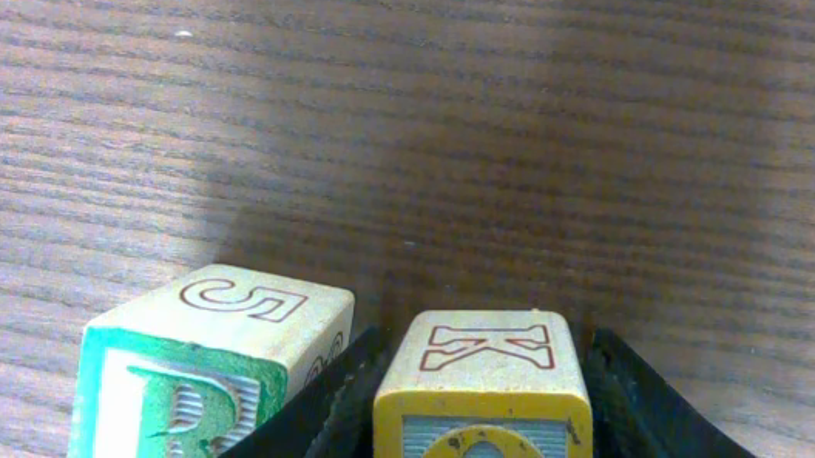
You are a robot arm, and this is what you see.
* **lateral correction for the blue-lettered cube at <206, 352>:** left
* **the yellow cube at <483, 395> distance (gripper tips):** 1 in
